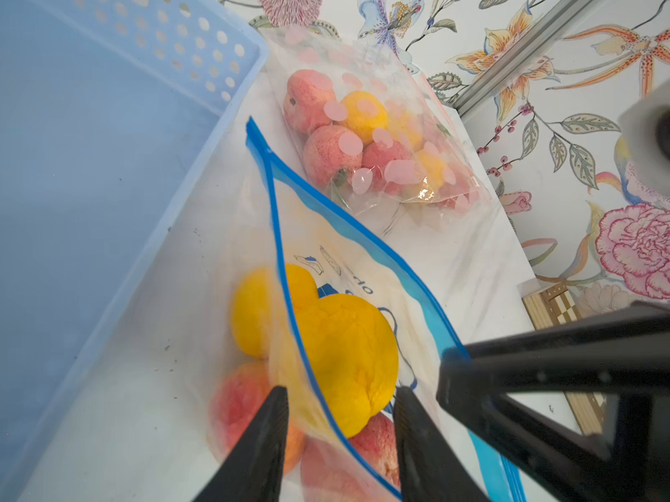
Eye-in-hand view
### Estimate the distance from the fingertips to the peach at (x=310, y=88).
It's 11.1 inches.

### The blue basket at (x=81, y=140) — left of the gripper or not? Answer yes or no.
yes

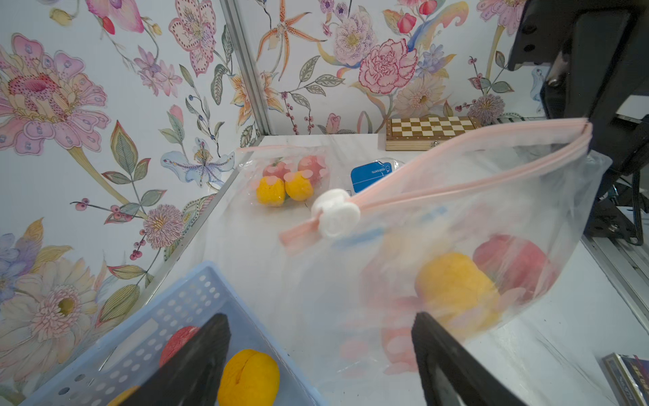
### Estimate the distance from the fingertips to the blue perforated basket at (x=89, y=384).
It's 13.9 inches.

### The yellow fruit at (x=271, y=193) — left of the gripper or not? Answer yes or no.
yes

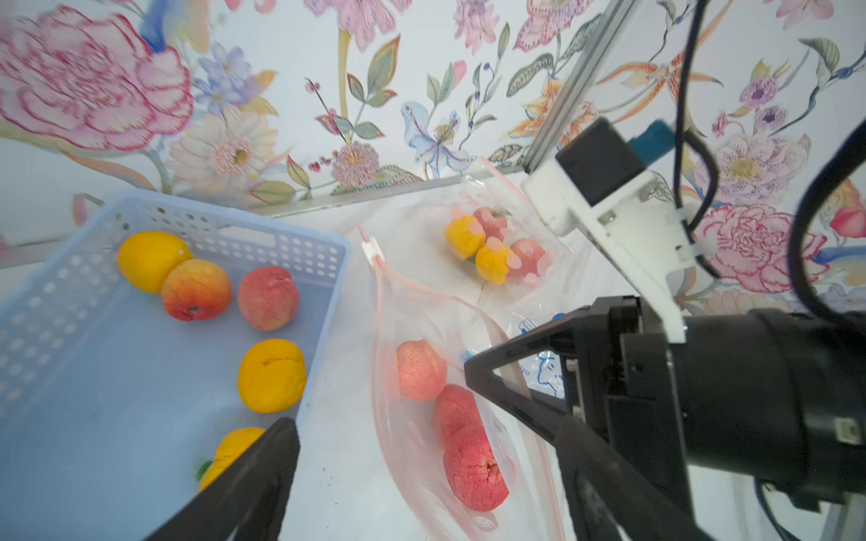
### Estimate the distance from the fingertips to the peach at (x=269, y=297).
It's 11.6 inches.

### The lemon at (x=151, y=252) — left of the gripper or not? Answer yes or no.
yes

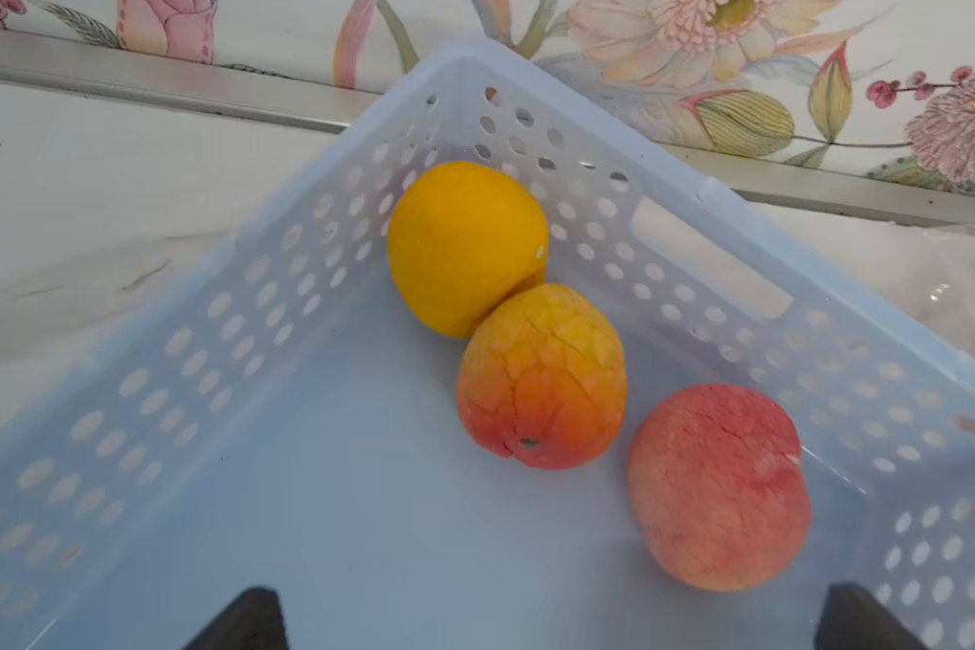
### Estimate the distance from the fingertips to the peach at (x=713, y=463).
It's 5.1 inches.

### The yellow lemon-shaped fruit at (x=471, y=236) — left of the gripper or not? Answer yes or no.
yes

